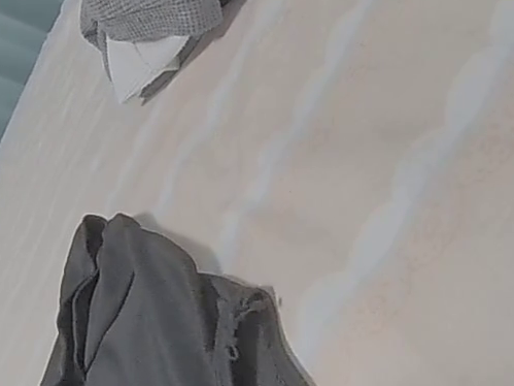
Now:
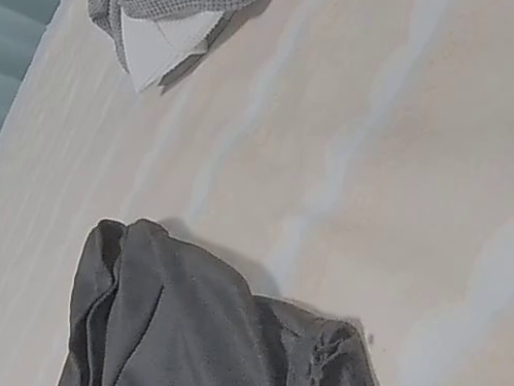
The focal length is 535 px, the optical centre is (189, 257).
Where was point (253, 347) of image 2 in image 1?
[196, 313]
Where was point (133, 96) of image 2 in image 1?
[118, 107]
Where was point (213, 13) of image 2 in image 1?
[180, 37]
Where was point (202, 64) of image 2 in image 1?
[174, 80]
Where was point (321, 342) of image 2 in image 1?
[240, 303]
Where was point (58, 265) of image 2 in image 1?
[51, 257]
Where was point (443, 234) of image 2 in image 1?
[334, 219]
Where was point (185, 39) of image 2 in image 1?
[159, 59]
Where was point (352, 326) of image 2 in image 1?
[266, 292]
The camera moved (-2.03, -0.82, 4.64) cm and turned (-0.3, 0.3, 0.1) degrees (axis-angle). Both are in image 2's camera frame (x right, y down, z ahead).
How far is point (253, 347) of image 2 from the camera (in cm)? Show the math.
In image 1: (196, 313)
Lens distortion: small
Without the rotation = (196, 313) rotated by (0.3, -0.3, -0.1) degrees = (193, 310)
Parallax in x = 193 - 253 = -60 px
Pixels from centre = 193 - 189 = 4 px
Depth = (focal length * move right - pixels from centre * move ahead) / parallax = (535 * (-2.03) - 4 * 4.64) / (-60) = (-1086.05 - 18.56) / (-60) = -1104.61 / (-60) = 18.4 cm
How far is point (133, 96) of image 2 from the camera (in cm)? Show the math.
In image 1: (118, 107)
Lens distortion: small
Without the rotation = (118, 107) rotated by (0.3, -0.3, -0.1) degrees = (115, 104)
Parallax in x = 115 - 133 = -18 px
Pixels from centre = 115 - 189 = -74 px
Depth = (focal length * move right - pixels from centre * move ahead) / parallax = (535 * (-2.03) - (-74) * 4.64) / (-18) = (-1086.05 - (-343.36)) / (-18) = -742.69 / (-18) = 41.3 cm
